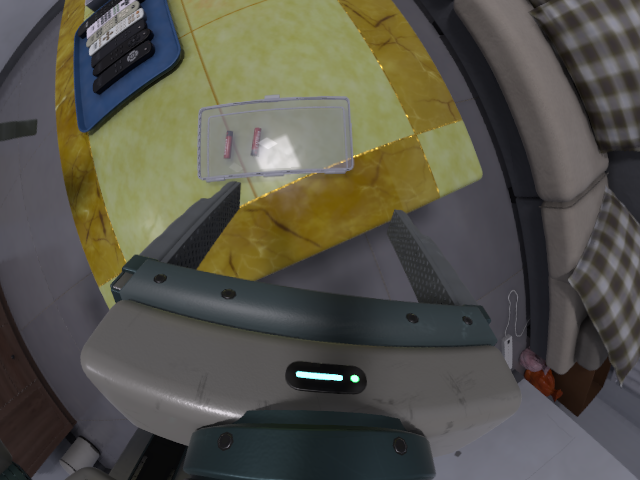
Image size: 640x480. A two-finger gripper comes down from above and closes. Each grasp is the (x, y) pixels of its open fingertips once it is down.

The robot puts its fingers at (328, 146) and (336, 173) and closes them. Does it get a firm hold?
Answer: No

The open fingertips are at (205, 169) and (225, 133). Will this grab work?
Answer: No

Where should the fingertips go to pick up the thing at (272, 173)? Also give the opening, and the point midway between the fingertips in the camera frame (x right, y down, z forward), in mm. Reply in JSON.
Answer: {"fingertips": [[262, 186], [268, 164]], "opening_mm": 33, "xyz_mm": [-80, -94, 355]}

